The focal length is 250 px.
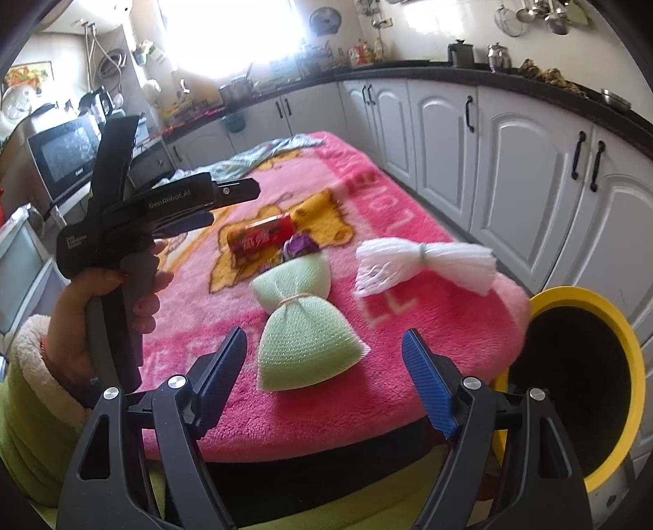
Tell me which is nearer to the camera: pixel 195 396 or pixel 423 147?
pixel 195 396

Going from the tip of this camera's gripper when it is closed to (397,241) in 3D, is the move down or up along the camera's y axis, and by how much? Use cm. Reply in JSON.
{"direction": "up", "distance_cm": 6.2}

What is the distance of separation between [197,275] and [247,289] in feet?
0.34

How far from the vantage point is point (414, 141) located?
1007mm

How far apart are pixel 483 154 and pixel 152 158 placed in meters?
1.91

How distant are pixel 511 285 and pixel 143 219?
1.038 feet

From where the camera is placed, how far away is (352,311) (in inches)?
9.12

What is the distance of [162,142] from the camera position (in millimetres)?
1276

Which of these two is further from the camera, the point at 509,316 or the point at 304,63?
the point at 304,63

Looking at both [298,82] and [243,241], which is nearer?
[243,241]

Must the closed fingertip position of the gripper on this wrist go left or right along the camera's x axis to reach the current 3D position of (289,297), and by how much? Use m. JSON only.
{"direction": "left", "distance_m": 0.031}

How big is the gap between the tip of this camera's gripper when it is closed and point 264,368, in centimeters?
7.8

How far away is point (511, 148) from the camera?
20.08 inches

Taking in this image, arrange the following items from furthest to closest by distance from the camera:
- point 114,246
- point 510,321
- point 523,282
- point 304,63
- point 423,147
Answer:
point 304,63 > point 423,147 > point 523,282 > point 510,321 > point 114,246

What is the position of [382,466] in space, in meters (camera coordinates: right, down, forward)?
(0.054, 0.186, 0.175)

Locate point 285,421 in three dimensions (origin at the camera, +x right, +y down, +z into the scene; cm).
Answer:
(-3.1, 12.0, 16.7)

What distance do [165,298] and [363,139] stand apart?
161.0 centimetres

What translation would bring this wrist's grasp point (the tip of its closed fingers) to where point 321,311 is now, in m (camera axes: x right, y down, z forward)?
(-0.003, -0.002, 0.067)

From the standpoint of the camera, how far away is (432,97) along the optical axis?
722mm

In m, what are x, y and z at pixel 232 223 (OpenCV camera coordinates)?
(-0.161, -0.077, 0.412)

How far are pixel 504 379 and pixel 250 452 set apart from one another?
243mm

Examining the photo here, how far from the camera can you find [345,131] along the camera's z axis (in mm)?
1669

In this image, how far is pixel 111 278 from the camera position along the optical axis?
0.13 m

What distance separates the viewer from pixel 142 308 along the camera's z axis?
0.15m

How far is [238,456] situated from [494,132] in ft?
2.97

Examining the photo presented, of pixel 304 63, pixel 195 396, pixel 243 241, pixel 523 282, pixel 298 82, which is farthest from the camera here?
pixel 304 63

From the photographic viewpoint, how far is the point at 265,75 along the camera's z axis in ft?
5.27
